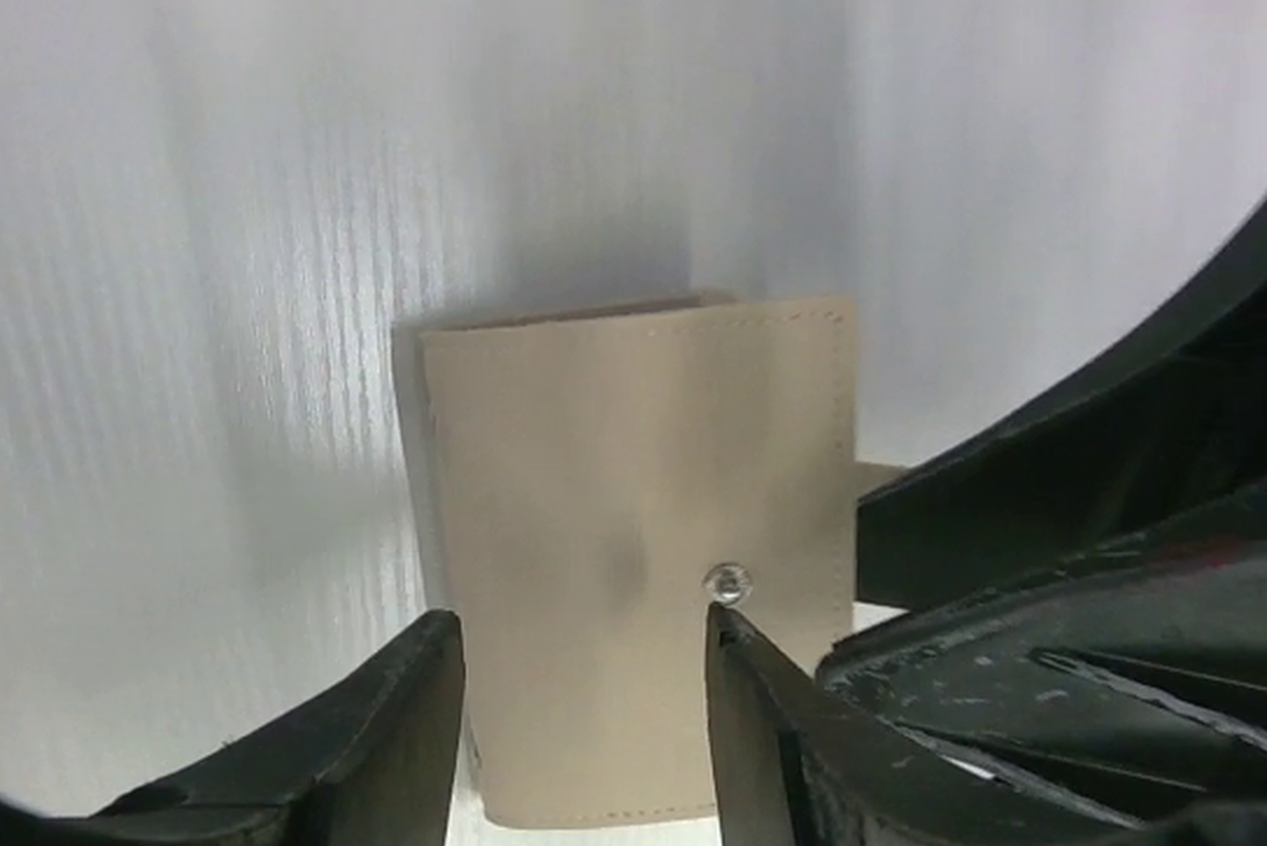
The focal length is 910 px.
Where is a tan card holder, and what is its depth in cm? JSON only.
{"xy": [627, 448], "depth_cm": 16.3}
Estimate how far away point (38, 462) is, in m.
0.138
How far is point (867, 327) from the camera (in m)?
0.233
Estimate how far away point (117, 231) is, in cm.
13.7
